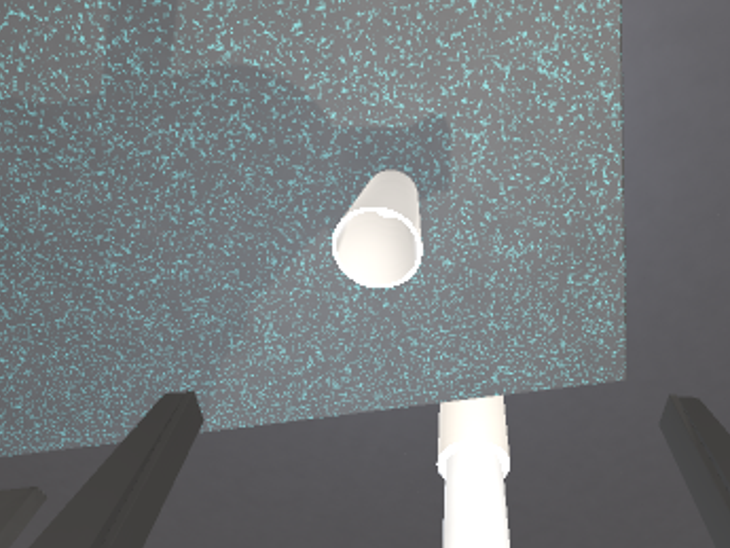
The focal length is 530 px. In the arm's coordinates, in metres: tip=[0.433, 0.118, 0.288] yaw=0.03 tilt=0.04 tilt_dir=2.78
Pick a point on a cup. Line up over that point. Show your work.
Cup: at (381, 235)
Going straight down, the gripper lands at: (452, 66)
Error right in the picture ≈ -0.058 m
Error up in the picture ≈ -0.133 m
Picture right, in the arm's axes = (cos(yaw), sin(yaw)) = (cos(0.03), sin(0.03)) = (1.000, 0.030)
Picture up, in the arm's axes = (-sin(yaw), cos(yaw)) = (-0.030, 1.000)
Move = error right · picture right + error up · picture up = -0.058 · (1.000, 0.030) + (-0.133) · (-0.030, 1.000) = (-0.054, -0.135) m
Goal = tip + move = (0.433, 0.118) + (-0.054, -0.135) = (0.379, -0.017) m
Distance to move = √((-0.054)² + (-0.135)²) = 0.145 m
Lined up before the move (within 0.02 m)? 0.145 ≥ 0.02, so no
